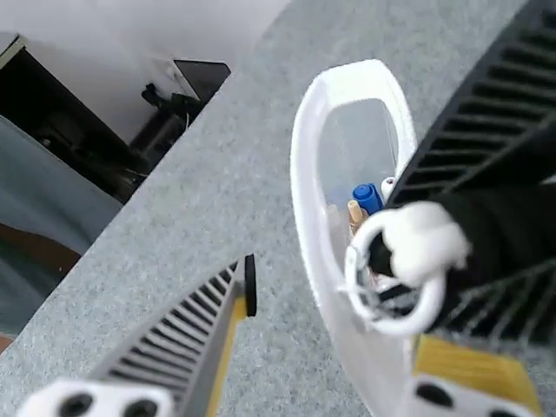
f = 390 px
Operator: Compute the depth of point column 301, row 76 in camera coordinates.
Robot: 52.5 cm.
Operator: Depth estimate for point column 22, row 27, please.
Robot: 122.3 cm.
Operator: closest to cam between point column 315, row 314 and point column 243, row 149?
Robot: Point column 315, row 314.
